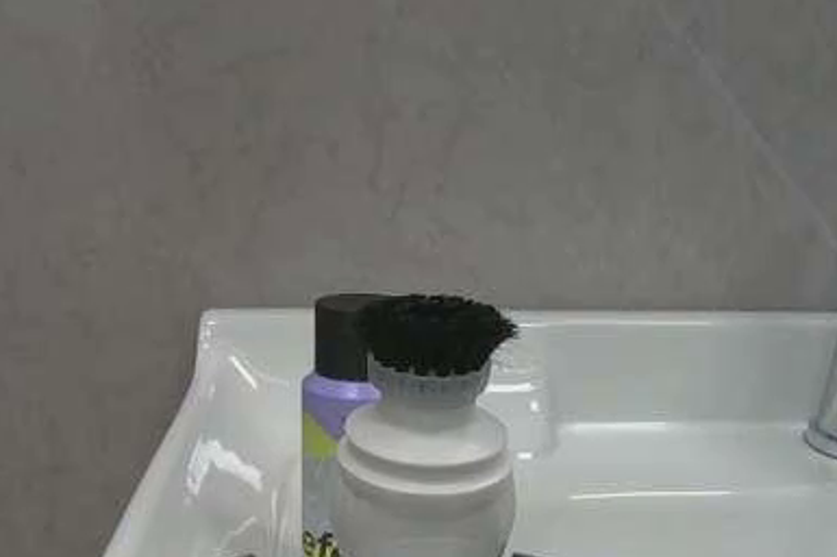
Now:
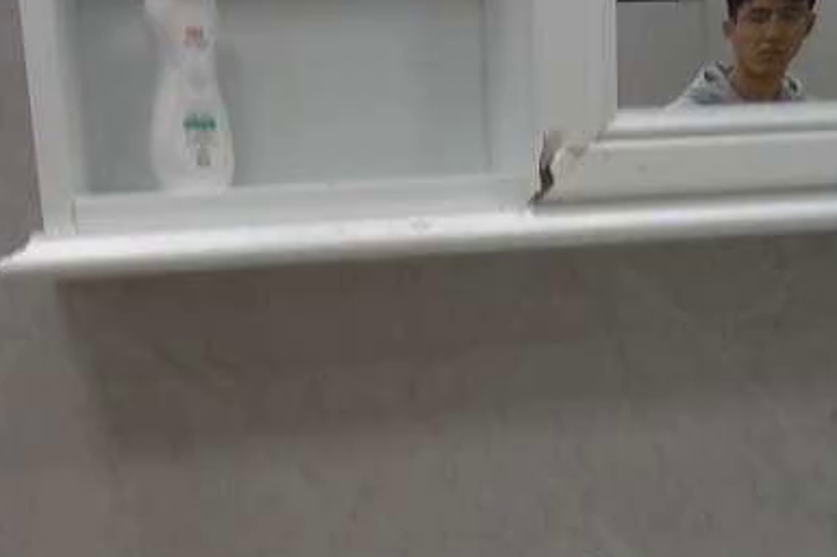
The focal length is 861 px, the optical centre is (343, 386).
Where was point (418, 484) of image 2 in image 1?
out of view
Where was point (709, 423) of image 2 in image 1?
out of view
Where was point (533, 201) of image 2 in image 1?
out of view
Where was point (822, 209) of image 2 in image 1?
out of view
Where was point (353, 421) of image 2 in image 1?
out of view
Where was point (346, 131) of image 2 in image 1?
out of view
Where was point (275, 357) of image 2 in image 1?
out of view
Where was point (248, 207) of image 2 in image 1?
out of view
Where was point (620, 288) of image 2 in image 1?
out of view
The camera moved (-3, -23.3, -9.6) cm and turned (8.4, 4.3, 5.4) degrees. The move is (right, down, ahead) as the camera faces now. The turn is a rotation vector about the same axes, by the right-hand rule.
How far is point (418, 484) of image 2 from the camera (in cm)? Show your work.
Match in image 1: out of view, so can't triangulate
Depth by eye ≈ 61.4 cm
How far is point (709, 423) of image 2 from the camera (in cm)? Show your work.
Match in image 1: out of view, so can't triangulate
Depth by eye ≈ 63.6 cm
